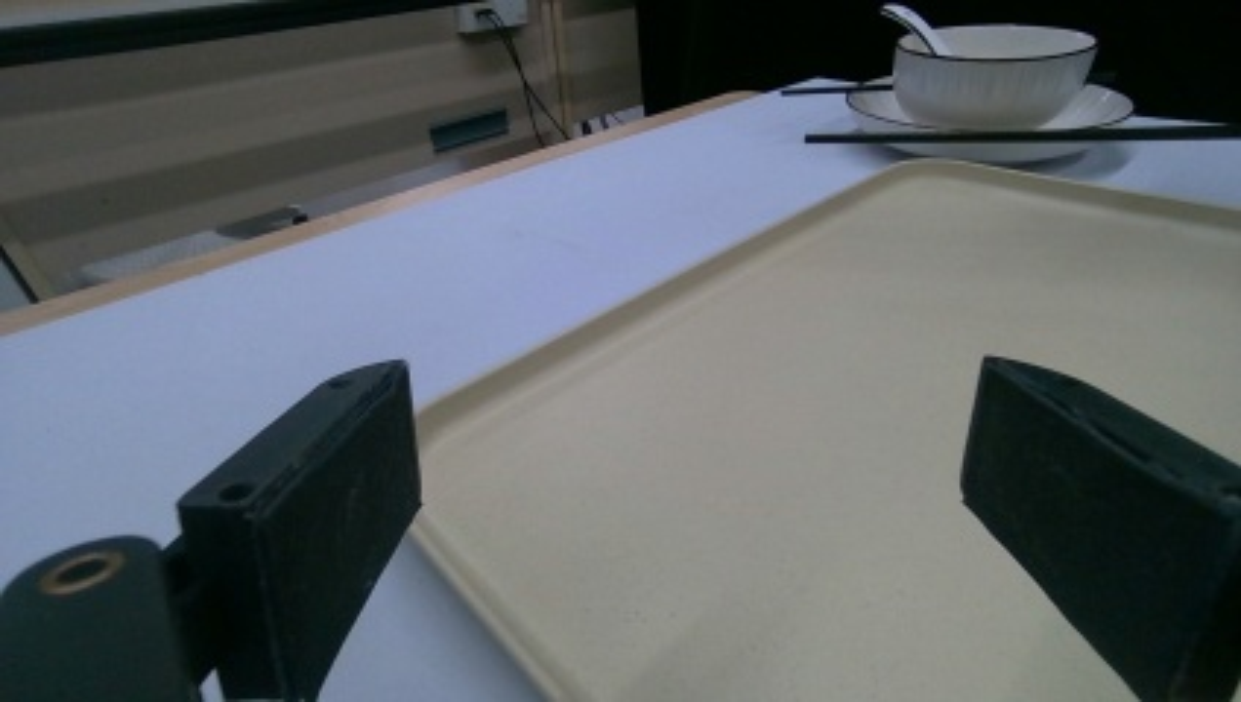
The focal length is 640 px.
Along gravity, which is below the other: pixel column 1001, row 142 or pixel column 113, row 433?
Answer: It's pixel column 113, row 433.
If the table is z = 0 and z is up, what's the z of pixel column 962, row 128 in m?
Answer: It's 0.029 m up.
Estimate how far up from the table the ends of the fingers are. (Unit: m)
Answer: The drop is 0.077 m.
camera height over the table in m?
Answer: The camera is at 0.147 m.
